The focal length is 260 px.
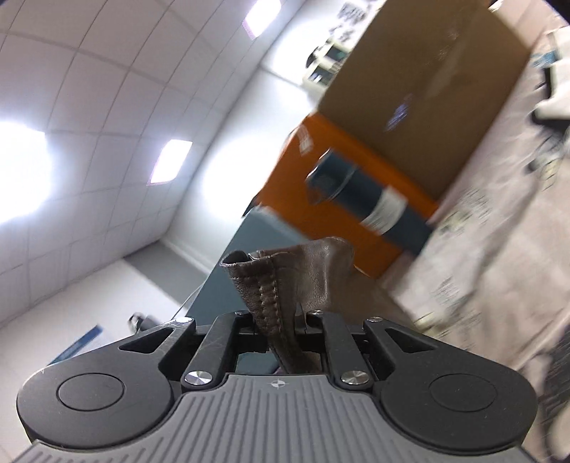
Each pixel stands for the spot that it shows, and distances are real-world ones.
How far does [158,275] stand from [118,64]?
9.632 feet

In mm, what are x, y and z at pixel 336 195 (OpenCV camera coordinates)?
(92, -60, 385)

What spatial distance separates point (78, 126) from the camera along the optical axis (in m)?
1.496

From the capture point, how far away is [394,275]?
475 millimetres

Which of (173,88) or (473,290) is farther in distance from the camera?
(173,88)

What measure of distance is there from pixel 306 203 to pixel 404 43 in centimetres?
34.8

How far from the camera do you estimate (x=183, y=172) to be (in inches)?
145.60

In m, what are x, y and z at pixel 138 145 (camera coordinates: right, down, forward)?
(-1.405, -0.933, 2.376)

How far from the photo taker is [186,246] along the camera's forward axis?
14.646 feet

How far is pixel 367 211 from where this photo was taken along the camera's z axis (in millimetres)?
382

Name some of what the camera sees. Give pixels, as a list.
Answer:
- brown leather garment (285,274)

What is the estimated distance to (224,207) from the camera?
416.8 centimetres

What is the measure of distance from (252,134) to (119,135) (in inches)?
85.09

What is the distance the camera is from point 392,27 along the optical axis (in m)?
0.309

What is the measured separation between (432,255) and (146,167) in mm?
3083

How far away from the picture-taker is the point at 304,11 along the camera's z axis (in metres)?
2.959

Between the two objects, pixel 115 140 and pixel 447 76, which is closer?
pixel 447 76
